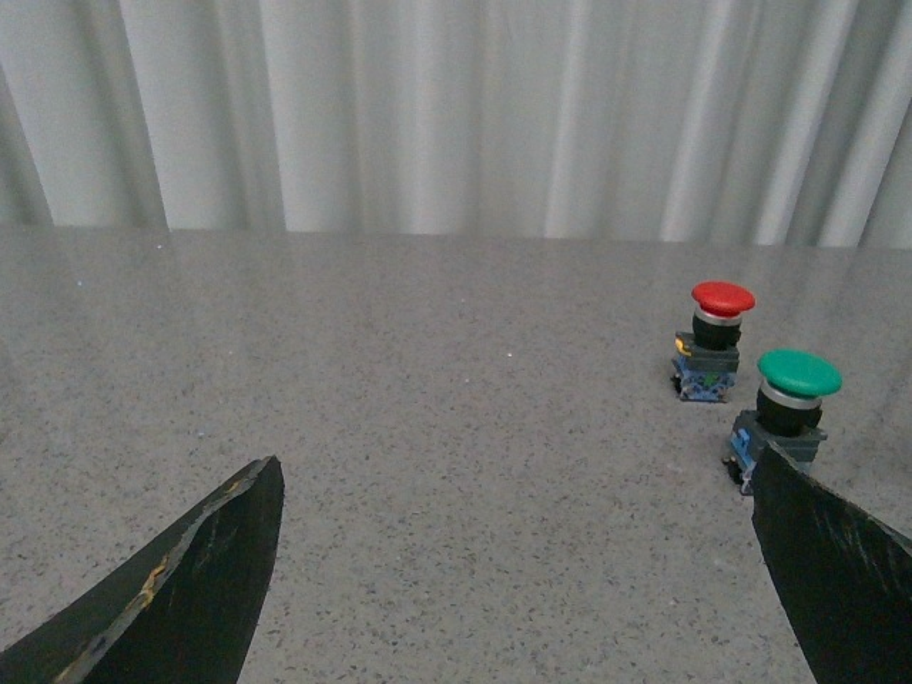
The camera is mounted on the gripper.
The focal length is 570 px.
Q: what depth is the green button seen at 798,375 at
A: roughly 272 millimetres
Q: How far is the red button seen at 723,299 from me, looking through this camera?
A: roughly 349 millimetres
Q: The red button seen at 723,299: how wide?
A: roughly 35 millimetres
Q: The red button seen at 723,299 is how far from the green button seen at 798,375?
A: roughly 88 millimetres
